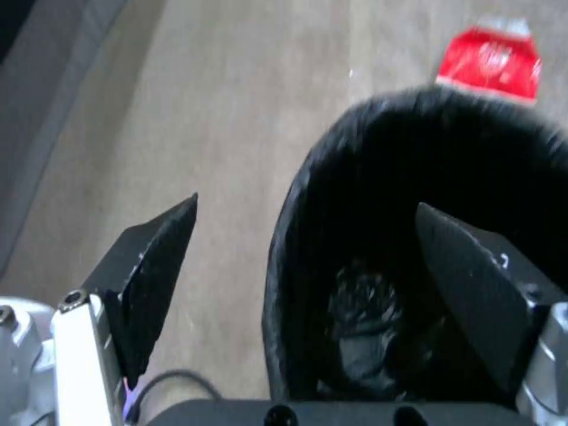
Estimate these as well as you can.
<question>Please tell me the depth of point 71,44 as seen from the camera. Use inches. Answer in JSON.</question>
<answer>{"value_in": 23.0}</answer>
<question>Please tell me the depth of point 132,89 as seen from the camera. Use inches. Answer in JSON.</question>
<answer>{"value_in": 24.3}</answer>
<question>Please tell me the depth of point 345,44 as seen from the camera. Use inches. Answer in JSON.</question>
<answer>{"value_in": 25.0}</answer>
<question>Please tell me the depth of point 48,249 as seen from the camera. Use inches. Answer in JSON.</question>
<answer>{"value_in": 20.2}</answer>
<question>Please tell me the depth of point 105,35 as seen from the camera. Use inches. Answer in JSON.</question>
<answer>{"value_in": 26.4}</answer>
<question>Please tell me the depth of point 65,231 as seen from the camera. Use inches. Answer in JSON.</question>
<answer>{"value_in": 20.5}</answer>
